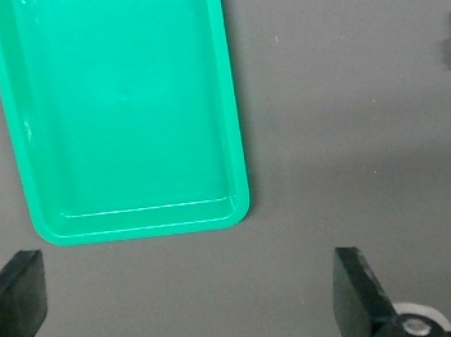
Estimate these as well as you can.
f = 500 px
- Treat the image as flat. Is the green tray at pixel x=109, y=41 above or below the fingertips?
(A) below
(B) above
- B
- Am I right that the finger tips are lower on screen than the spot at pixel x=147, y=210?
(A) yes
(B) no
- A
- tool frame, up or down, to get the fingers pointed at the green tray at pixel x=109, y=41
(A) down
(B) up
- B
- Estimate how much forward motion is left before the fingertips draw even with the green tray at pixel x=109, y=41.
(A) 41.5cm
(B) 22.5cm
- A
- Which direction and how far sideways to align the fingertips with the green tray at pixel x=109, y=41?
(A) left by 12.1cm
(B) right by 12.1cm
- A
